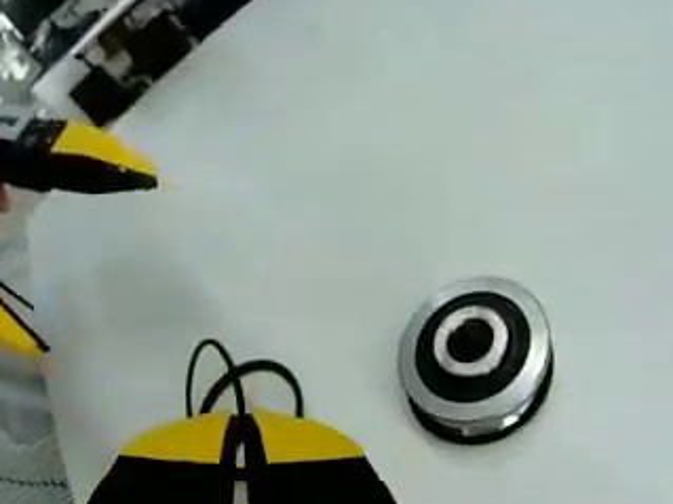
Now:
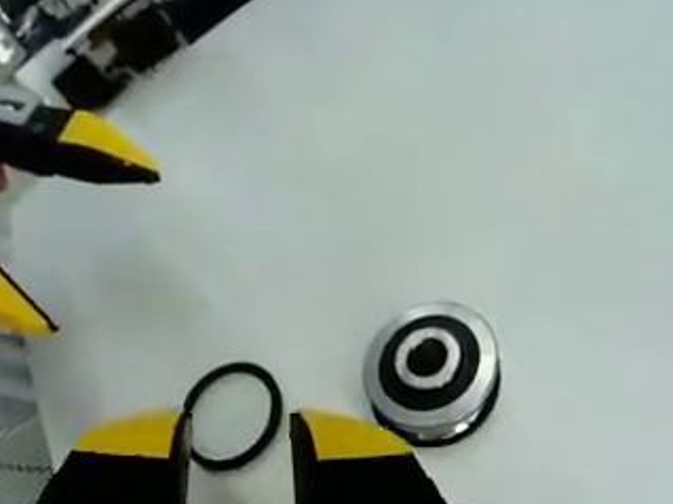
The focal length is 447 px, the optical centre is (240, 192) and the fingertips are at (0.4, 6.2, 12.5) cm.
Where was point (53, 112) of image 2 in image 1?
[47, 124]
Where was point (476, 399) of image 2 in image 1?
[528, 385]
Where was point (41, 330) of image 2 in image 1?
[32, 349]
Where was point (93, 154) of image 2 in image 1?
[88, 163]
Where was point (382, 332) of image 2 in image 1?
[417, 316]
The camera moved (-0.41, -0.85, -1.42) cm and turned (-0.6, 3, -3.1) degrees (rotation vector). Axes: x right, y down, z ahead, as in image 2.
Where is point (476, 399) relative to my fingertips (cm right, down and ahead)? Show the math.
Same point in image 1: (528, 385)
Lens distortion: too large to triangulate
Depth by eye ≈ 10.2 cm
Right of the camera ≈ 6.5 cm
Down from the camera ≈ 5.8 cm
From the fingertips = (right, down, depth) − fingertips = (6.5, 5.8, 10.2) − (0.4, 6.2, 12.5) = (6.1, -0.4, -2.3) cm
Would closing now pinch that exact spot? no
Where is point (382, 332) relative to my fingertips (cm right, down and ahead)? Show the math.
Same point in image 1: (417, 316)
Lens distortion: large, but it has little effect on this depth
With the camera's turn undone = (417, 316) rotated by (0.6, -3, 3.1) degrees = (383, 317)
Parallax in y = 317 − 332 = -15 px
Pixels from centre = 317 − 192 = 125 px
Depth = (focal length × move down − pixels from centre × move ahead) ÷ parallax = (447 × (-0.85) − 125 × (-1.42)) ÷ (-15) = (-379.95 − (-177.5)) ÷ (-15) = -202.45 ÷ (-15) = 13.5 cm
Right of the camera ≈ 4.6 cm
Down from the camera ≈ 4.5 cm
From the fingertips = (right, down, depth) − fingertips = (4.6, 4.5, 13.5) − (0.4, 6.2, 12.5) = (4.2, -1.7, 1.0) cm
Would closing now pinch that exact spot? maybe
